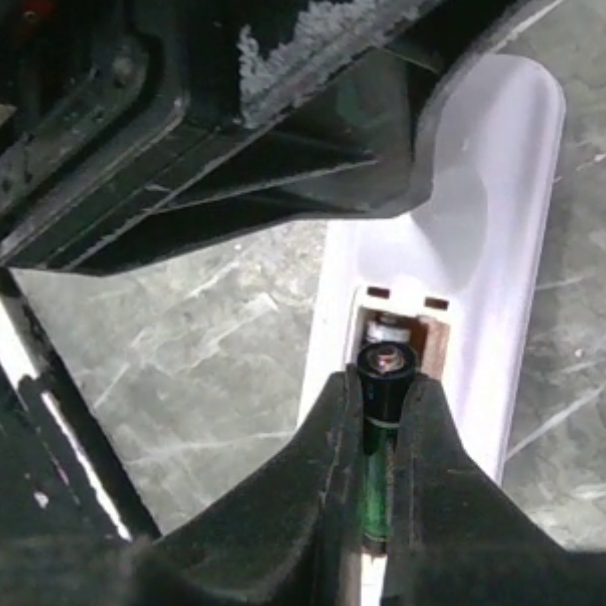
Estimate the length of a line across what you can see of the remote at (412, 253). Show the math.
Real span ≈ 4.8 cm
Edge pixels: (327, 239), (537, 274)
Span in pixels = √((537 - 327)² + (274 - 239)²) = 213 px
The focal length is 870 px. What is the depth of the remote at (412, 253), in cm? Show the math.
Distance from the camera = focal length × real span / span in pixels = 870 × 4.8 / 213 = 19.6 cm
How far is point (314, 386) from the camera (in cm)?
20.1
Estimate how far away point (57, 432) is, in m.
0.244
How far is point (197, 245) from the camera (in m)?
0.145
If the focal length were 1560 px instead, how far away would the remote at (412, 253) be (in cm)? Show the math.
Distance from the camera = focal length × real span / span in pixels = 1560 × 4.8 / 213 = 35.2 cm
